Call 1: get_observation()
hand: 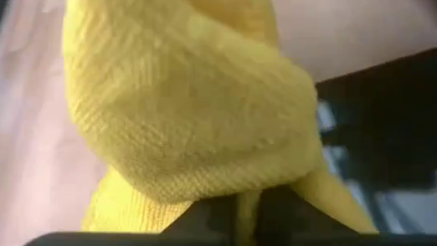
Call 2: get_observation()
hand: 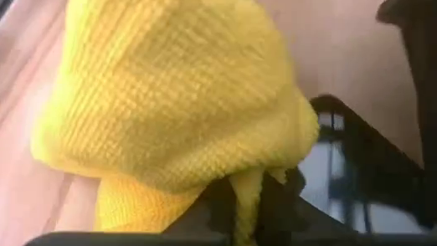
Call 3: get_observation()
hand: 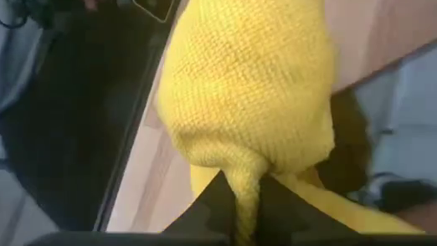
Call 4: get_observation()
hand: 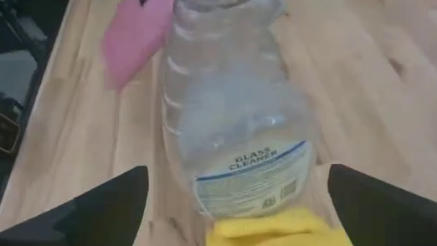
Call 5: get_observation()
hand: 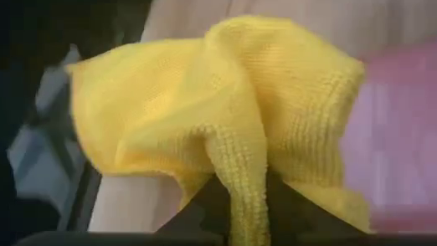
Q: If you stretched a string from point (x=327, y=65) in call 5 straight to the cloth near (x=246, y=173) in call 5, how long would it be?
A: It comes to 5.0 cm.
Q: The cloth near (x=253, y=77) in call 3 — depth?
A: About 8.4 cm from the camera.
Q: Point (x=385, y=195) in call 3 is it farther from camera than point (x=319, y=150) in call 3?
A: yes
